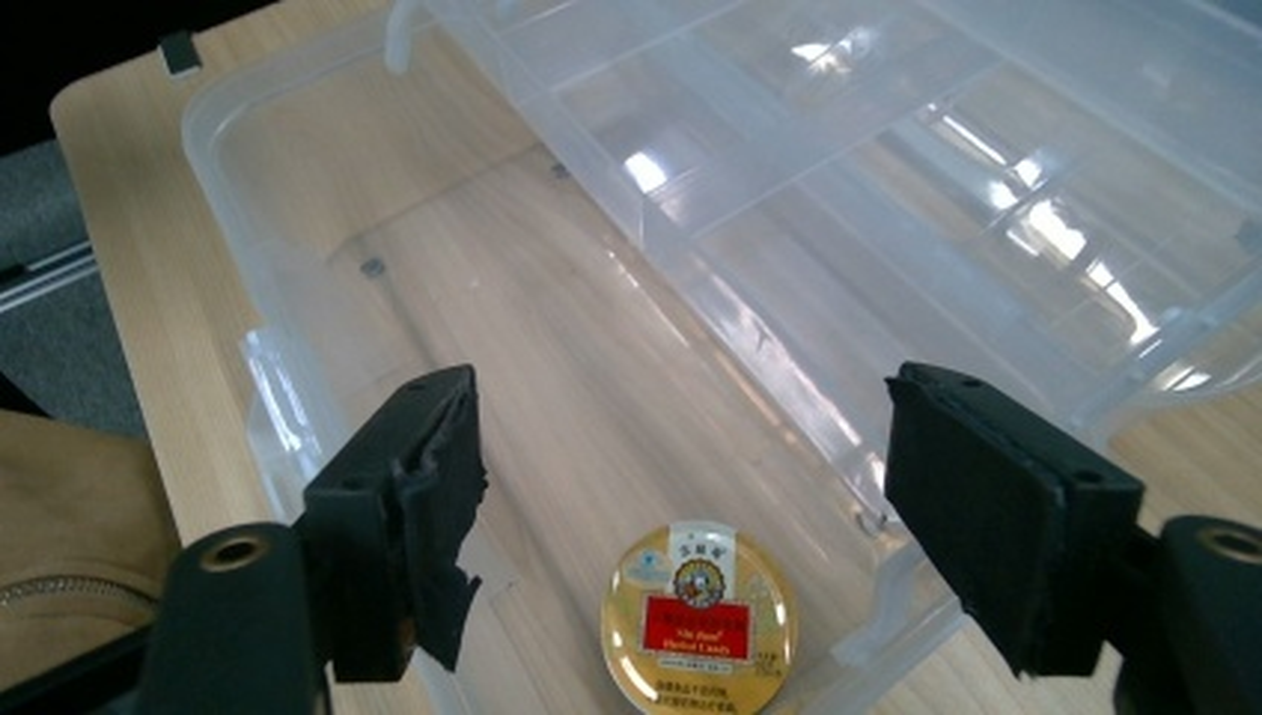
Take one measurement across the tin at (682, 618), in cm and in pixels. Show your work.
Actual span ~ 6.8 cm
Edges: (602, 618), (796, 618)
Span in pixels = 796 - 602 = 194 px
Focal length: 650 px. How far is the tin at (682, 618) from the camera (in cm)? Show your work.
Depth = focal length * actual span / span in pixels = 650 * 6.8 / 194 = 22.8 cm
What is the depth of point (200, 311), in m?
0.342
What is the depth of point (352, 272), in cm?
34.8
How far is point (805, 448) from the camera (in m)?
0.283
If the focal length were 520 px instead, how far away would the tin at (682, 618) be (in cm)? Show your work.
Depth = focal length * actual span / span in pixels = 520 * 6.8 / 194 = 18.2 cm
